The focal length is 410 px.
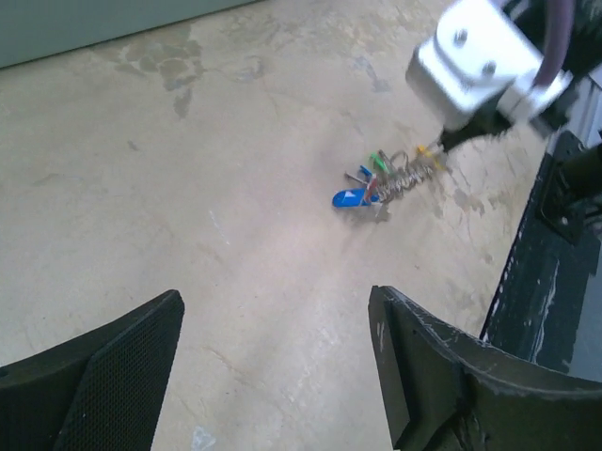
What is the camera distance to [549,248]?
1.657ft

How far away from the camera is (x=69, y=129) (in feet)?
1.051

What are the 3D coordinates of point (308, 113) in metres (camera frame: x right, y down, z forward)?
(0.008, -0.119, 0.430)

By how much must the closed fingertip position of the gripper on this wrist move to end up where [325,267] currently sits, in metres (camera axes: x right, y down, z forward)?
(0.030, 0.013, 0.221)

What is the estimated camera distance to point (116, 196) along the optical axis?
31.6 centimetres

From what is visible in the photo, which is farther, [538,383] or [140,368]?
[140,368]

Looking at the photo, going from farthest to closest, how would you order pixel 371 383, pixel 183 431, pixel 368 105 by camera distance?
pixel 368 105
pixel 371 383
pixel 183 431

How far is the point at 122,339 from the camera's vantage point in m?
0.093

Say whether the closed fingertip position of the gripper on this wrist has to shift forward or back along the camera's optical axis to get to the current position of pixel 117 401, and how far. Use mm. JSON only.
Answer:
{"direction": "back", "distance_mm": 61}

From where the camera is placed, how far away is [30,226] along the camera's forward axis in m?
0.284

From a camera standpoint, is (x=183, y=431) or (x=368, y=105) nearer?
(x=183, y=431)

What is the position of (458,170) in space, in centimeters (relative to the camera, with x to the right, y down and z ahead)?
(19.4, -6.8, 49.6)

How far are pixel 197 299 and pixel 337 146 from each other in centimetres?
21.8

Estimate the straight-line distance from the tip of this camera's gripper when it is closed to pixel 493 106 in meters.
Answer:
0.138

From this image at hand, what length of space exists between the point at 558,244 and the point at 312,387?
0.388 meters

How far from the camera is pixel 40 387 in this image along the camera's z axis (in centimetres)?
6.2

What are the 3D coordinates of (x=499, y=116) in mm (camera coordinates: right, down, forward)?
(114, -62, 230)

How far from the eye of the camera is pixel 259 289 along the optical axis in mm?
336

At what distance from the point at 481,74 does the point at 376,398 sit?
0.887ft

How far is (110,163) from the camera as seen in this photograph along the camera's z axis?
324mm

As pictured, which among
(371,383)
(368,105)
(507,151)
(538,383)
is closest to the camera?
(538,383)

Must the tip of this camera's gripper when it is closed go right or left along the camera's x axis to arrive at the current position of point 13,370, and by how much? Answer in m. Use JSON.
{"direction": "left", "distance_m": 0.044}

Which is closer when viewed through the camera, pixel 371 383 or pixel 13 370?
pixel 13 370

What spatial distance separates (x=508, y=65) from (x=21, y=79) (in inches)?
13.69

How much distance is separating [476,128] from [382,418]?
0.244m

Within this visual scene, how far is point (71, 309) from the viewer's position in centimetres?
27.6

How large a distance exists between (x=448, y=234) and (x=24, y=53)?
1.401 ft
